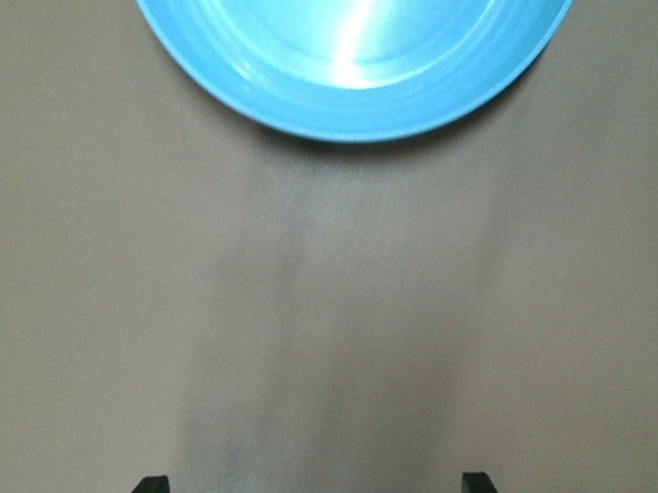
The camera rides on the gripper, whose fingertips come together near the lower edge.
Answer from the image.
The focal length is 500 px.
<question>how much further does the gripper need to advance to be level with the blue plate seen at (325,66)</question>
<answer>Approximately 3.1 in.</answer>
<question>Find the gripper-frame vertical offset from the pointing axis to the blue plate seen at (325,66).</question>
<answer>6.2 in up.</answer>
